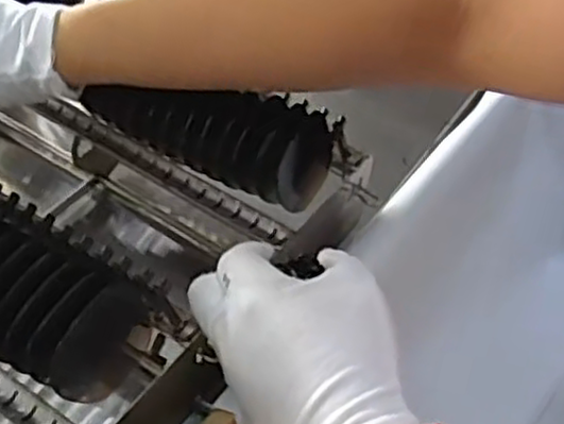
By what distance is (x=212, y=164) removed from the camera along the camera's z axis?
424 millimetres

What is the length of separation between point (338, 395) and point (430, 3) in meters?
0.18

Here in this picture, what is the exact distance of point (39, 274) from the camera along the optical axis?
13.27 inches

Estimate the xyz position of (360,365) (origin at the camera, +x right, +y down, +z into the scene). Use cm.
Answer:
(3.2, 6.3, 31.0)

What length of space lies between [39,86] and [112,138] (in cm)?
6.3

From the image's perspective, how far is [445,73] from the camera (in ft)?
1.22

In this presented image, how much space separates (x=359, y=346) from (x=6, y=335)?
15.2 cm

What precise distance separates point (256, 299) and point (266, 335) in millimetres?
19

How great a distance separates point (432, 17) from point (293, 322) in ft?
0.49

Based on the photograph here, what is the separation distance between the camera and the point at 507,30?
336 millimetres

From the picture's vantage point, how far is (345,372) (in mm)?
307

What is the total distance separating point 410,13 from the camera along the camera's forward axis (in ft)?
1.15

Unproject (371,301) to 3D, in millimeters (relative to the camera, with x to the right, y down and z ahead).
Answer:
(40, 40, 338)

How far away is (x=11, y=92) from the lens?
0.41 meters

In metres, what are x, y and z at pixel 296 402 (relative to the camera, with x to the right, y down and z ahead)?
(0.006, 0.078, 0.309)

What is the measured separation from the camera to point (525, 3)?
326 millimetres

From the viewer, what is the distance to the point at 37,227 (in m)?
0.38
